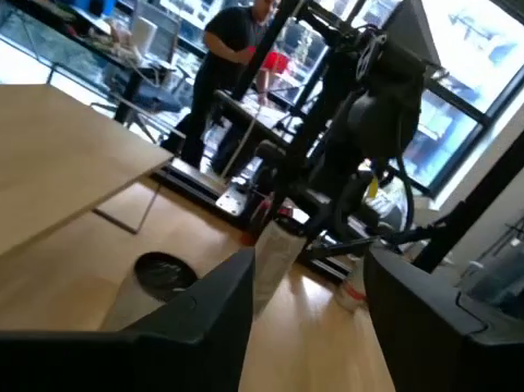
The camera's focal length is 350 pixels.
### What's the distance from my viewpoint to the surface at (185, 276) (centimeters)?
I'd estimate 29 cm.

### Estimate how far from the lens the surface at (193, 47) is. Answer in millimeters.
I'd say 3311 mm.

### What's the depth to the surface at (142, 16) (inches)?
Its depth is about 82 in.

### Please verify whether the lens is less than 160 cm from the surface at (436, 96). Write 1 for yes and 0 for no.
0

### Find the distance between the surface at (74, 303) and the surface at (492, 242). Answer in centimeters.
I get 378 cm.

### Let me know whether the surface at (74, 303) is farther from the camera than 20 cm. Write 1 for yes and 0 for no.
1

